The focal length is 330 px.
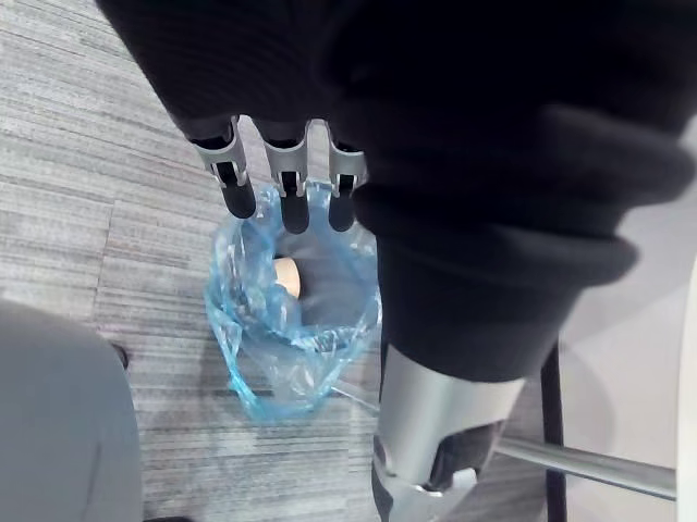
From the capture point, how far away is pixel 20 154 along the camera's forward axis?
18.16 inches

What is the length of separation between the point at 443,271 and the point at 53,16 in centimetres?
77.4

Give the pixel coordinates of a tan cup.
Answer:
(286,274)

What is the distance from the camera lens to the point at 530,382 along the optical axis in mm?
902

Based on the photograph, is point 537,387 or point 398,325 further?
point 537,387

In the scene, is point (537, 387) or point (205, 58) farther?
point (537, 387)

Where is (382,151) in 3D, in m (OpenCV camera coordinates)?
(0.005, -0.022, 0.061)

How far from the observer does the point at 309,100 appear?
67 millimetres

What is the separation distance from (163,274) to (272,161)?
46.8cm

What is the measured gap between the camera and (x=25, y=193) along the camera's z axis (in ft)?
1.502

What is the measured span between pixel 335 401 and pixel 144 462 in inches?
12.17

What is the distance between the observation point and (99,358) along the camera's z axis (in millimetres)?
148

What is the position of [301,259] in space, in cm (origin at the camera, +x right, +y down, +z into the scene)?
(-9.4, -1.8, 55.2)

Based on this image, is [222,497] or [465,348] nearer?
[465,348]

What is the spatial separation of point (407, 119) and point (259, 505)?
65.9 cm

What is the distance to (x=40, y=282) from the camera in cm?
45.1

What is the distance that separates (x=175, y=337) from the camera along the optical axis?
0.519 meters

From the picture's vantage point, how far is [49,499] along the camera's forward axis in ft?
0.395
